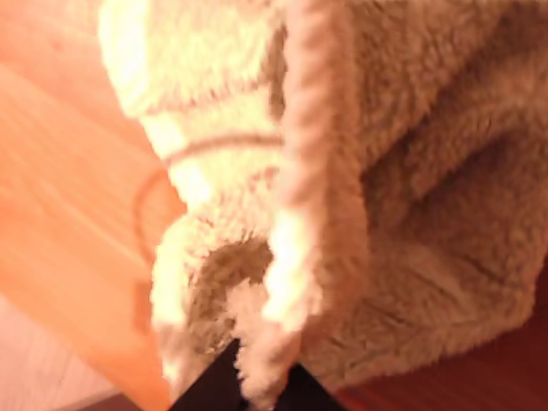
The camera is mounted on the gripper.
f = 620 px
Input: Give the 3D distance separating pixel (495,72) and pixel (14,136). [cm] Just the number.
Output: 18.0
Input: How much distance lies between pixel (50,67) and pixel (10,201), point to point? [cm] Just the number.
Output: 5.7
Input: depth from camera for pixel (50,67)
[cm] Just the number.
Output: 23.1
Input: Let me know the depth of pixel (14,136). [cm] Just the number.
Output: 24.2
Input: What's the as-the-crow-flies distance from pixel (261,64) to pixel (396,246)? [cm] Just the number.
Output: 6.2
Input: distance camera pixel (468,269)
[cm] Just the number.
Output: 16.0
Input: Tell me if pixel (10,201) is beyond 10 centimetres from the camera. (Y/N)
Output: Y
